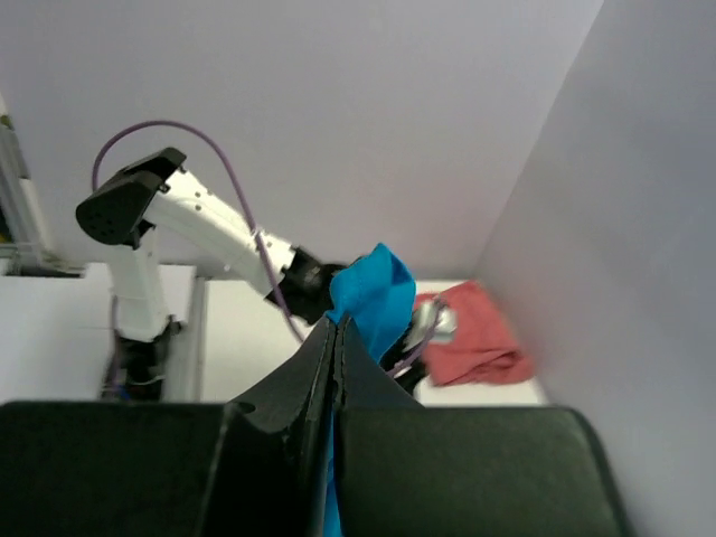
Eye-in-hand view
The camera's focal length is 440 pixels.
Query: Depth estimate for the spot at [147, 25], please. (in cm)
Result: Approximately 68.4 centimetres
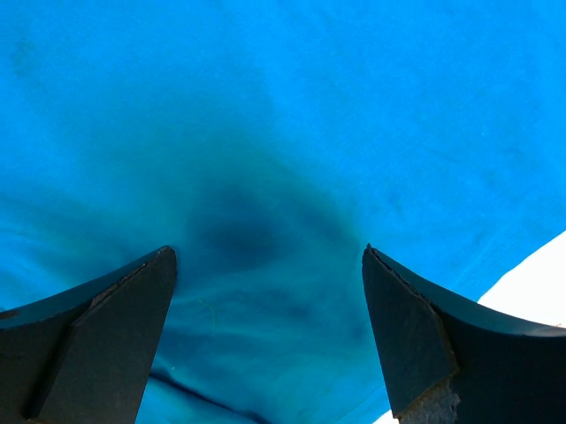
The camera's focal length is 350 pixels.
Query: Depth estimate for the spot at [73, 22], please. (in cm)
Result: Approximately 13.1 centimetres
